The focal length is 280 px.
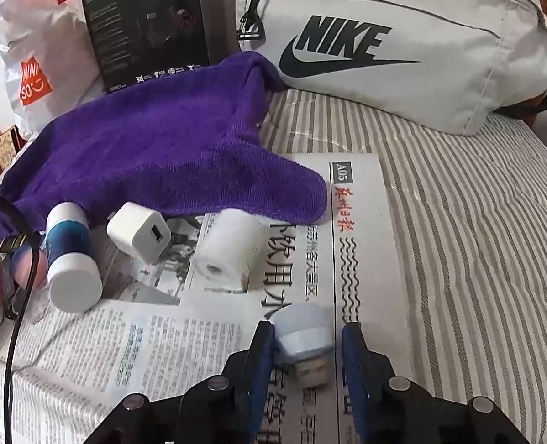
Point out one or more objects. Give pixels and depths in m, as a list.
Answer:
- blue-and-white bottle [70, 254]: 0.130 m
- white roll [229, 249]: 0.135 m
- pale blue cap [305, 336]: 0.100 m
- white charger [138, 232]: 0.143 m
- newspaper [119, 359]: 0.118 m
- grey Nike bag [394, 40]: 0.197 m

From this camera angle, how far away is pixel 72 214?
158mm

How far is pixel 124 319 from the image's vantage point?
0.13 metres

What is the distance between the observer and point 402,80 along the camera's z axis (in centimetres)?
21.7

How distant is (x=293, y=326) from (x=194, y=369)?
53 mm

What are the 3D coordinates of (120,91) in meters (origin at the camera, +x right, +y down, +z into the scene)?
(-0.207, -0.179, 0.308)

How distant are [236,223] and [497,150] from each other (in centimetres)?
26.5

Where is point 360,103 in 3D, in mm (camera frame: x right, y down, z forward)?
(89, -130, 273)

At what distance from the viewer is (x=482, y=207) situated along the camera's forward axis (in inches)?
6.42

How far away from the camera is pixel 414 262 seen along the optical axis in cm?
13.8

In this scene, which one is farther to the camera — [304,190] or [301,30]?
[301,30]

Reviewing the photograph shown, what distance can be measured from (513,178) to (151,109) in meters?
0.40

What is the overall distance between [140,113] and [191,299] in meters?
0.28

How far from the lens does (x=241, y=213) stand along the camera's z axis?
0.484 ft

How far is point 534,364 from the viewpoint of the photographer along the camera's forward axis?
86 millimetres

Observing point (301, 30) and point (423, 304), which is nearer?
point (423, 304)

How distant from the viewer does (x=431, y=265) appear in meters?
0.14

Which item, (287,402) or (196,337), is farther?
(196,337)
